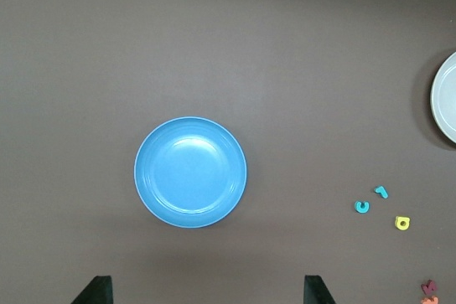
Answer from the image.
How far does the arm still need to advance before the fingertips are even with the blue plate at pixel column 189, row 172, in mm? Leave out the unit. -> 429
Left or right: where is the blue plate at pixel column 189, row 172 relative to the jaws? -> left
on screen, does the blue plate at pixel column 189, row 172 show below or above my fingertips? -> above
